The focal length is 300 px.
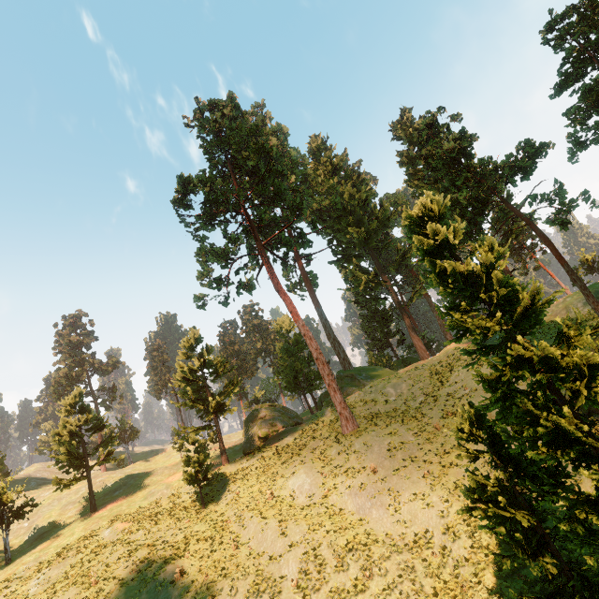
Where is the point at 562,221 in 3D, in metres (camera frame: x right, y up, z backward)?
(19.57, 5.83, -22.33)

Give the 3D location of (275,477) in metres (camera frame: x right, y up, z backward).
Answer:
(-2.13, -15.92, -26.75)

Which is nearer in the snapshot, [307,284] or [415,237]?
[415,237]

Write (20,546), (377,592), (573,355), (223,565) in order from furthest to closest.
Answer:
1. (20,546)
2. (223,565)
3. (377,592)
4. (573,355)

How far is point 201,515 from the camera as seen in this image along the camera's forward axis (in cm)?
2552

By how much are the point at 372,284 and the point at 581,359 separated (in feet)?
129

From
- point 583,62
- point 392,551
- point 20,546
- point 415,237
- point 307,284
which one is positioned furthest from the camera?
point 307,284

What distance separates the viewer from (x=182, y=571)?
1975cm

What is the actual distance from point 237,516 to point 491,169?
3356 centimetres

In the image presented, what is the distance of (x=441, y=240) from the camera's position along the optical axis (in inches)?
427

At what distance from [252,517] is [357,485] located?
27.1ft

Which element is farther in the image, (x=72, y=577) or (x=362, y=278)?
(x=362, y=278)

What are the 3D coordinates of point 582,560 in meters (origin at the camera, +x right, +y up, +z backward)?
(12.31, -11.33, -13.02)

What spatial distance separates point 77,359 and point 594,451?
7714cm

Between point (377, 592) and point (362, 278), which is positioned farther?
point (362, 278)

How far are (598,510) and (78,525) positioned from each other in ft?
138

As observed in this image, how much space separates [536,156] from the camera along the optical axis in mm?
23250

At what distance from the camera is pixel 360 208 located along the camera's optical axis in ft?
178

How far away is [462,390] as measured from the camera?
2738cm

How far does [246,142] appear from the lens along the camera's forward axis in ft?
125

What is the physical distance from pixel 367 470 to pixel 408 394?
1132 centimetres

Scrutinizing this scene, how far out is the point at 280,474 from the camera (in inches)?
1062

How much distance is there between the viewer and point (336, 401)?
29562 mm
